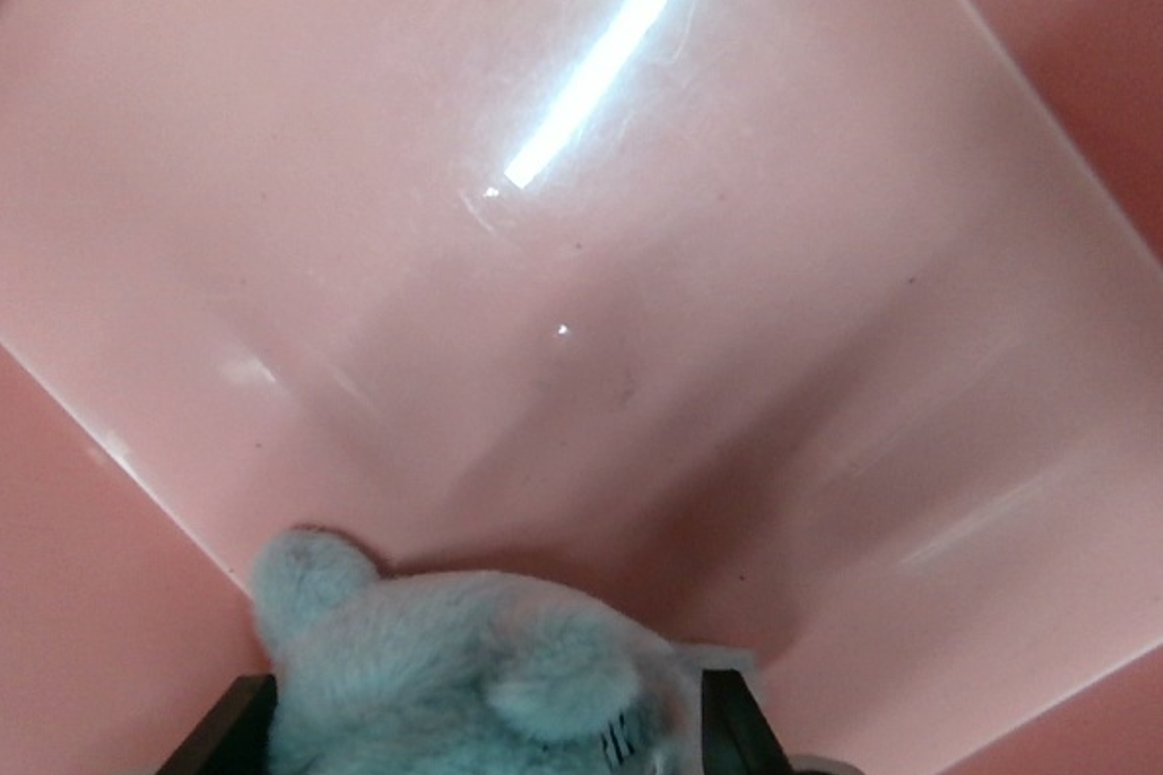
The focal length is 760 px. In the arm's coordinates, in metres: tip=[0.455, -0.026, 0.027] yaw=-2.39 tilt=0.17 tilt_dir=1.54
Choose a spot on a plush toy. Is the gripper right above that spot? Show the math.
Plush toy: pixel (481, 724)
Spot straight below the gripper: (490, 689)
Gap right in the image ≈ 0.005 m
Gap up in the image ≈ 0.016 m (as if seen from straight overhead; perspective puts the point's pixel below the landing spot)
Image right, in the arm's axes = (cos(yaw), sin(yaw)) = (cos(-2.39), sin(-2.39)) = (-0.731, -0.683)
Image up, in the arm's axes = (-sin(yaw), cos(yaw)) = (0.683, -0.731)
Move = gap right · image right + gap up · image up = 0.005 · (-0.731, -0.683) + 0.016 · (0.683, -0.731) = (0.007, -0.015) m
Target = tip + move = (0.455, -0.026) + (0.007, -0.015) = (0.462, -0.041) m
Length of the move = √(0.007² + (-0.015)²) = 0.017 m
Lined up (within 0.02 m)? 0.017 < 0.02, so yes
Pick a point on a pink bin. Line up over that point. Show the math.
Pink bin: pixel (695, 281)
Spot straight below the gripper: (490, 689)
Gap right in the image ≈ 0.043 m
Gap up in the image ≈ 0.084 m
Image right, in the arm's axes = (cos(yaw), sin(yaw)) = (cos(-2.39), sin(-2.39)) = (-0.731, -0.683)
Image up, in the arm's axes = (-sin(yaw), cos(yaw)) = (0.683, -0.731)
Move = gap right · image right + gap up · image up = 0.043 · (-0.731, -0.683) + 0.084 · (0.683, -0.731) = (0.026, -0.091) m
Target = tip + move = (0.455, -0.026) + (0.026, -0.091) = (0.481, -0.117) m
Length of the move = √(0.026² + (-0.091)²) = 0.095 m
Lined up to begin with (within 0.02 m)? 0.095 ≥ 0.02, so no
